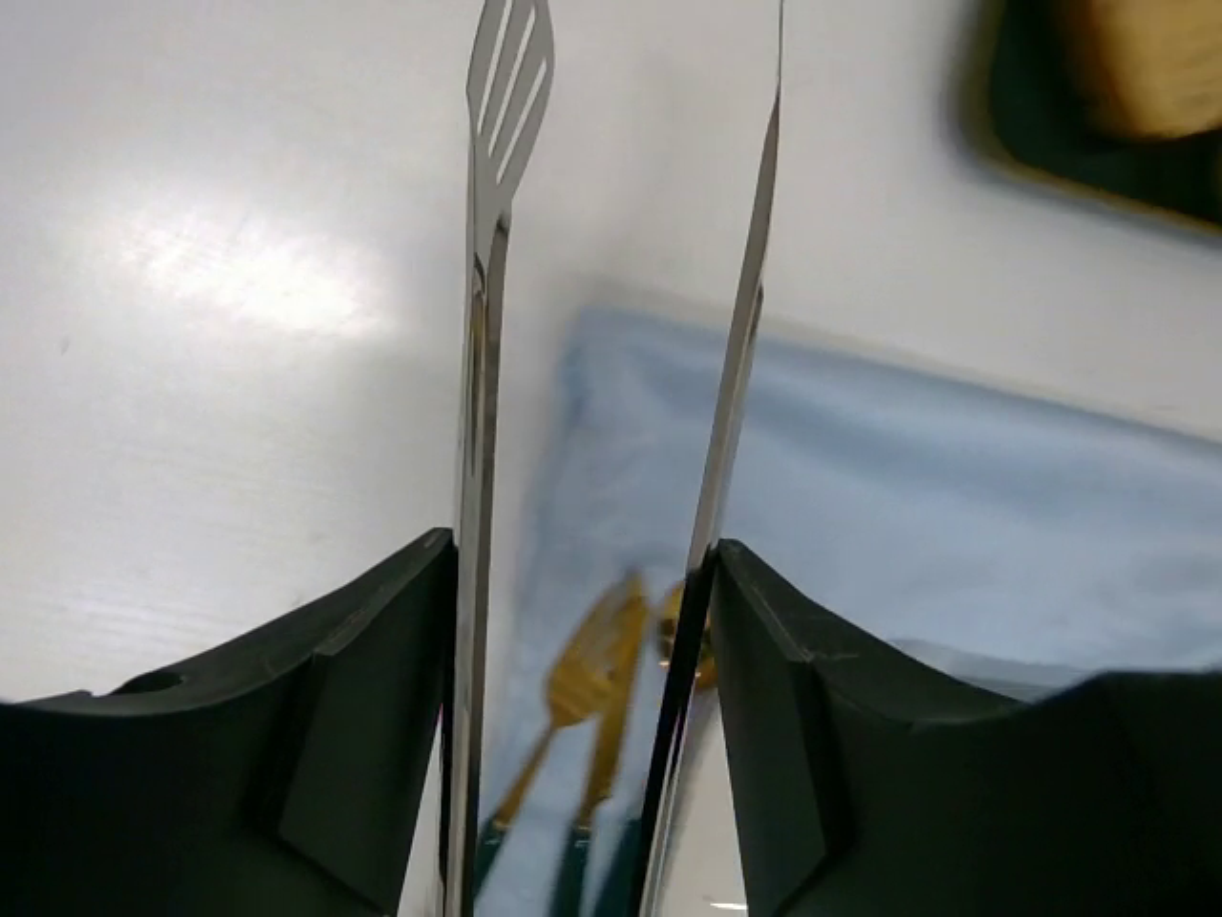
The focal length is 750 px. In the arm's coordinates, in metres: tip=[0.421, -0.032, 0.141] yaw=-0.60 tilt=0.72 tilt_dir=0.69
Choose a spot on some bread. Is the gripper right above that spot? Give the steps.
Bread: pixel (1142, 56)
Where the gripper would land: (510, 438)
Offset right in the picture ≈ 0.238 m
Offset up in the picture ≈ 0.142 m
Picture right, in the arm's axes = (cos(yaw), sin(yaw)) = (cos(-0.60), sin(-0.60)) = (0.825, -0.565)
Picture up, in the arm's axes = (-sin(yaw), cos(yaw)) = (0.565, 0.825)
Move = offset right × picture right + offset up × picture up = 0.238 × (0.825, -0.565) + 0.142 × (0.565, 0.825) = (0.277, -0.017) m
Goal = tip + move = (0.421, -0.032) + (0.277, -0.017) = (0.698, -0.049) m
Length of the move = √(0.277² + (-0.017)²) = 0.278 m
Lined up (within 0.02 m)? 0.278 ≥ 0.02, so no
